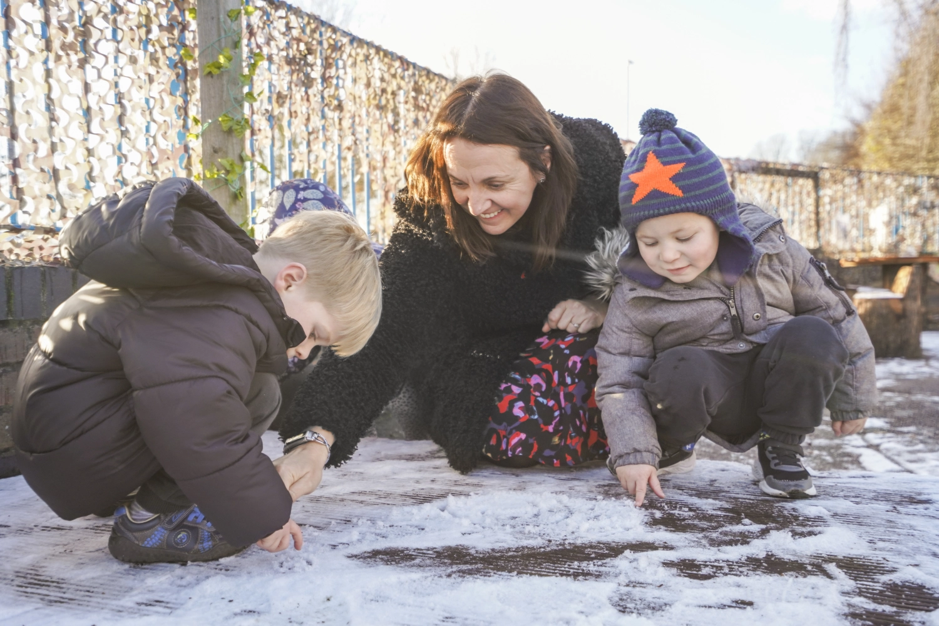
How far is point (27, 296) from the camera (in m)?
2.08
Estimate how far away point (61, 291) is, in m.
2.18
